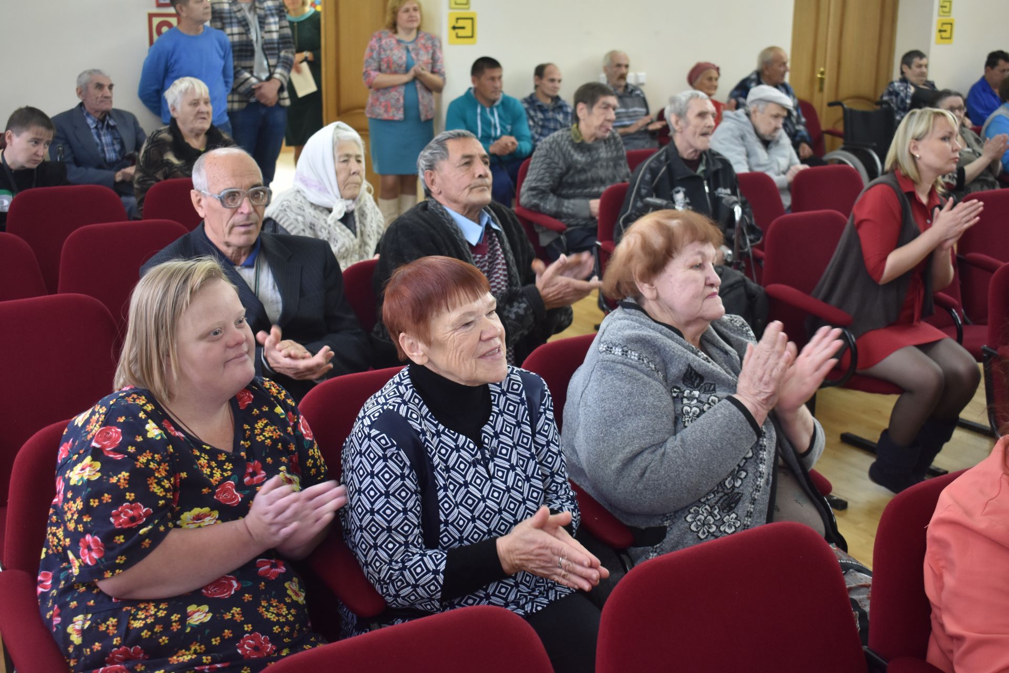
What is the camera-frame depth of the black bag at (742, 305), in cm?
339.6
